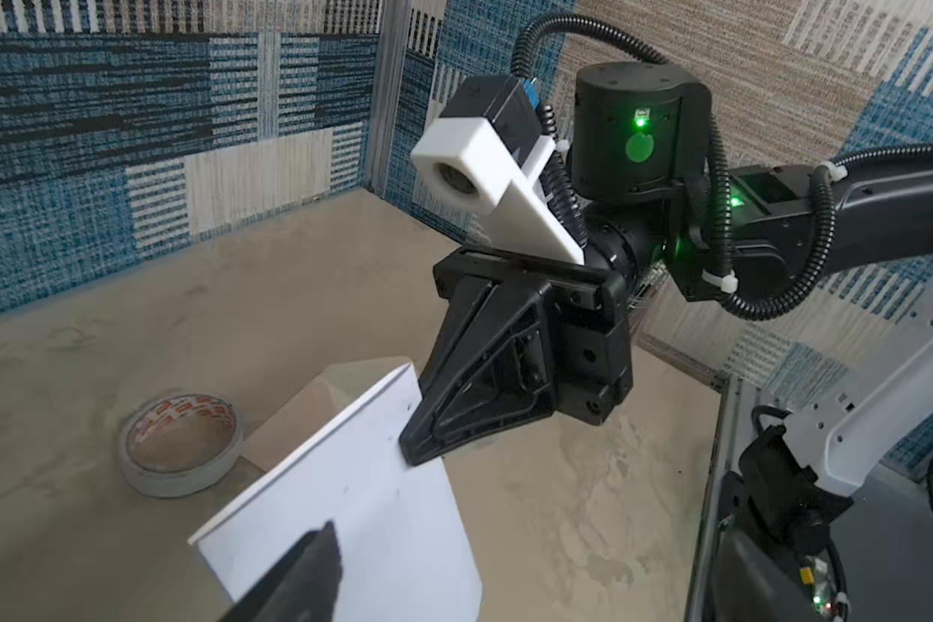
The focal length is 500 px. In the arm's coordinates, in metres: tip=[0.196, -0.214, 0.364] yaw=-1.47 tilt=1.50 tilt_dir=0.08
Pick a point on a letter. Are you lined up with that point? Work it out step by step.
Letter: at (393, 575)
Going straight down, the gripper lands: below the picture
Offset right in the picture ~ -0.023 m
Offset up in the picture ~ 0.061 m
Picture right, in the arm's axes = (cos(yaw), sin(yaw)) = (cos(-1.47), sin(-1.47)) = (0.101, -0.995)
Picture up, in the arm's axes = (-sin(yaw), cos(yaw)) = (0.995, 0.101)
Move = offset right * picture right + offset up * picture up = -0.023 * (0.101, -0.995) + 0.061 * (0.995, 0.101) = (0.058, 0.029) m
Target = tip + move = (0.196, -0.214) + (0.058, 0.029) = (0.254, -0.185) m
Distance to move = sqrt(0.058**2 + 0.029**2) = 0.065 m
Lined up (within 0.02 m)? 0.065 >= 0.02, so no
